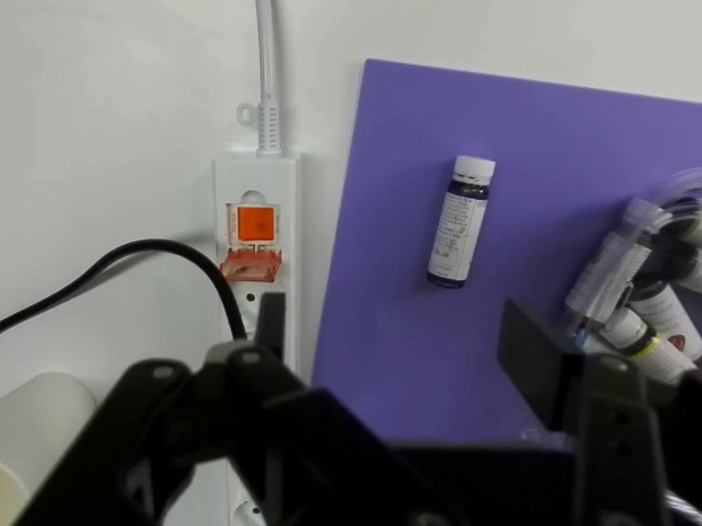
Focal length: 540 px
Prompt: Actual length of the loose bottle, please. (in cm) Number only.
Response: 7.8

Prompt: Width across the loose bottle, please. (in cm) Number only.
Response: 2.4

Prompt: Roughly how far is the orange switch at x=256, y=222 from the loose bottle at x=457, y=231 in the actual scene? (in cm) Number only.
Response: 11.9

